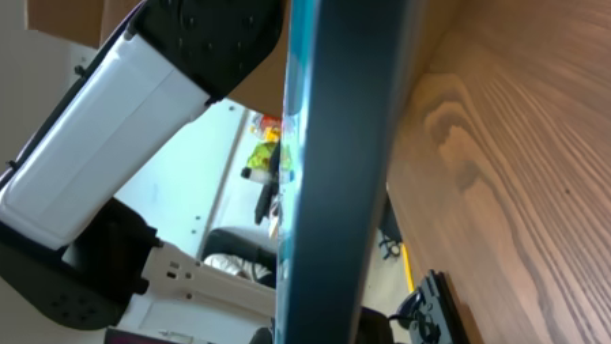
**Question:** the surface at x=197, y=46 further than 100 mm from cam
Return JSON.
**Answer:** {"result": true}

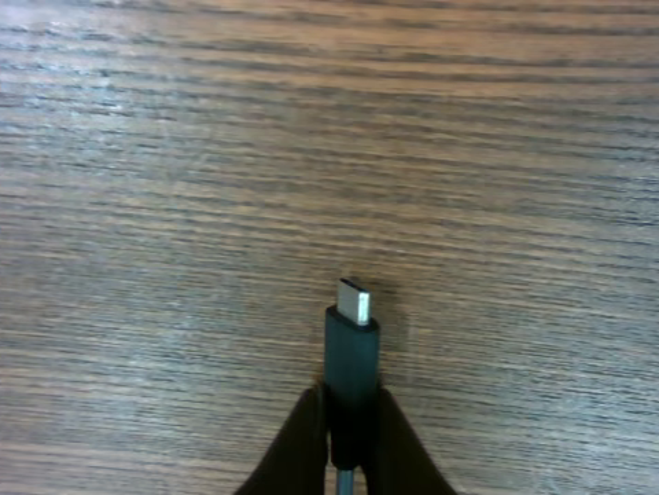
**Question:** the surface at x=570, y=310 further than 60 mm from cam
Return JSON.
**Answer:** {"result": true}

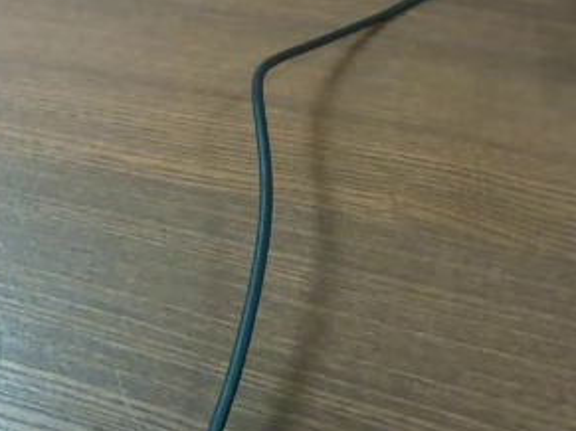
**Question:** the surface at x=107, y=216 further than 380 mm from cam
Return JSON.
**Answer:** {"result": false}

